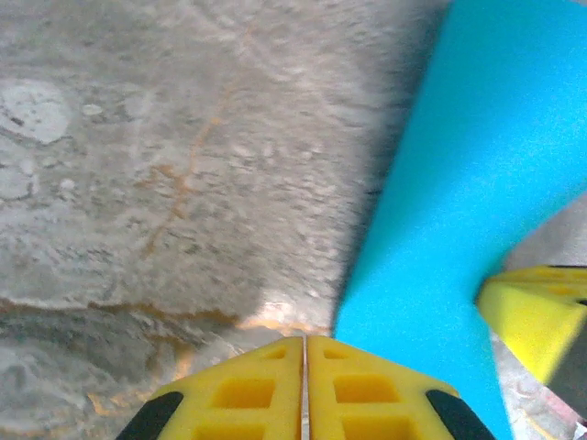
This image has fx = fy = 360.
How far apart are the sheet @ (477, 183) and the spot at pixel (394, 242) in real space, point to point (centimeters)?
About 3.6 centimeters

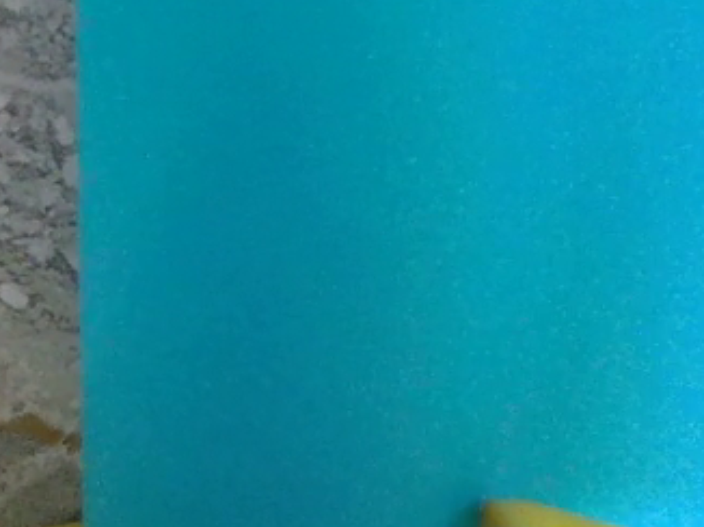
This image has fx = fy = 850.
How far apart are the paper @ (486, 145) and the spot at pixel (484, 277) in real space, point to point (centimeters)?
About 1.2 centimeters

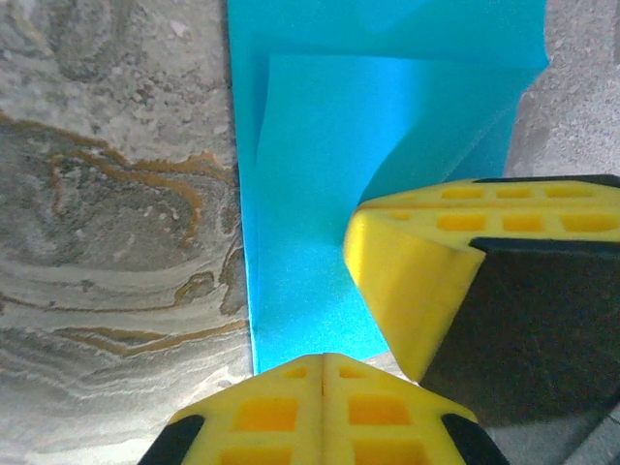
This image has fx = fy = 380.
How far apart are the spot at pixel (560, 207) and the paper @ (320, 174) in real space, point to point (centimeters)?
About 5.4 centimeters

